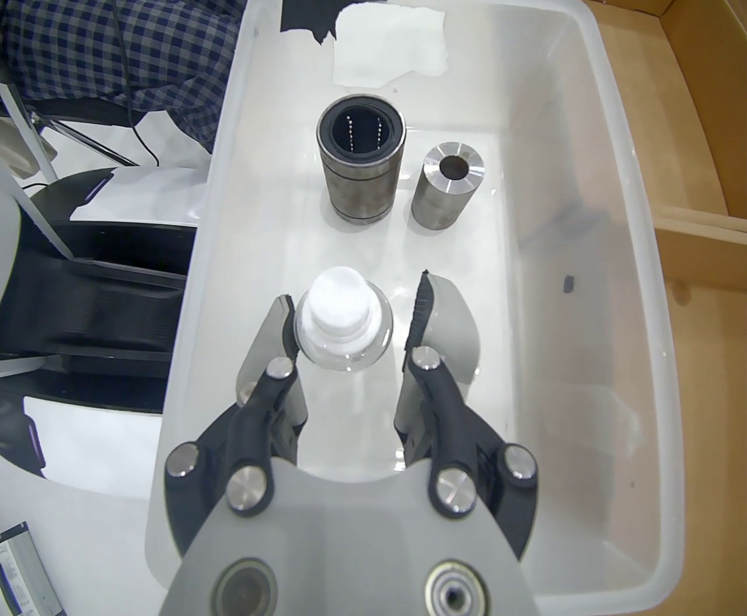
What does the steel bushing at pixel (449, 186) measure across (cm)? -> ~3.6 centimeters
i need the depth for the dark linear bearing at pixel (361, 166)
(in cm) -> ~15.2 centimeters
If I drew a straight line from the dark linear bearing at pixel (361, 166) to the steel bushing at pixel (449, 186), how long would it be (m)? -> ~0.057 meters
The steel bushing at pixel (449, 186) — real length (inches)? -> ~2.4 inches
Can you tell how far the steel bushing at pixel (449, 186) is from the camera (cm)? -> ~16.9 centimeters
